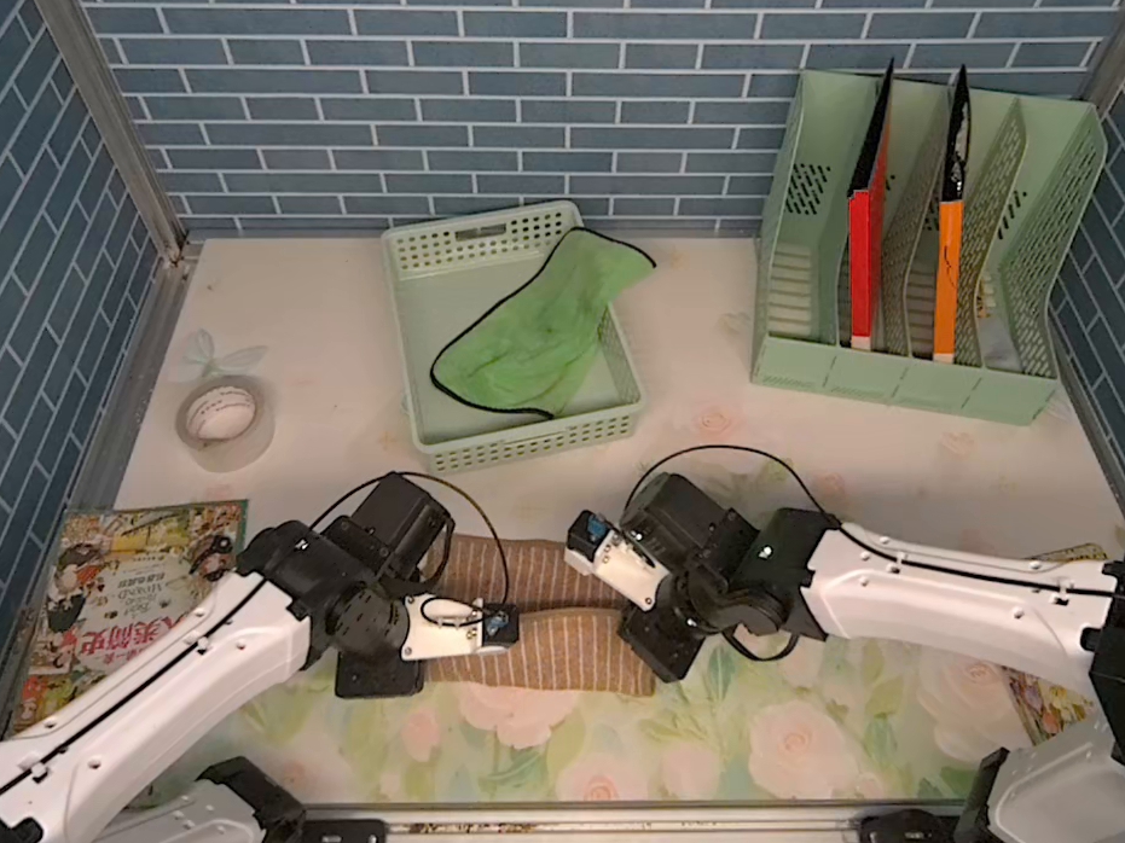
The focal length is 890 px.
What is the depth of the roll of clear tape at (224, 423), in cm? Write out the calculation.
Edges: (174, 423), (273, 423)
Physical size ≈ 11.6 cm
Size in pixels = 273 - 174 = 99 px
Depth = focal length · physical size / size in pixels = 890 · 11.6 / 99 = 104.3 cm
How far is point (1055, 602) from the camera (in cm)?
48.7
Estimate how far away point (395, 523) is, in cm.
64.6
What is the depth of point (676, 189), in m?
1.22
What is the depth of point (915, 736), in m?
0.83
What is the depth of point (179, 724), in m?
0.48
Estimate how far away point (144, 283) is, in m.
1.23
